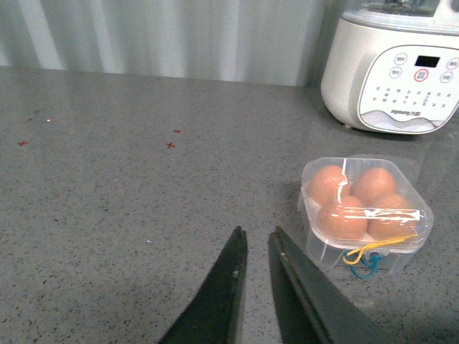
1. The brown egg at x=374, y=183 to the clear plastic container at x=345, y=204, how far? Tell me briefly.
5.9 centimetres
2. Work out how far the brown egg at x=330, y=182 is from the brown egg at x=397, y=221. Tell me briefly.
Roughly 7.0 centimetres in a straight line.
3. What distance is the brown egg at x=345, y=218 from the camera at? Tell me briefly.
Roughly 24.3 centimetres.
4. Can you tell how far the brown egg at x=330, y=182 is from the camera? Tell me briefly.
Somewhere near 28.4 centimetres.
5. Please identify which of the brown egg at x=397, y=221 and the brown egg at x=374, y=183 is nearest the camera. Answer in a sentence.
Pretty sure it's the brown egg at x=397, y=221.
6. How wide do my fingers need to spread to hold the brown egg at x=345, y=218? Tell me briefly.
Close to 3.9 centimetres.
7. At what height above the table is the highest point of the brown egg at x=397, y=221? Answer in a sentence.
It reaches 6.5 centimetres.
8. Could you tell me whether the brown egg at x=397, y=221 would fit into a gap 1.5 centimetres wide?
no
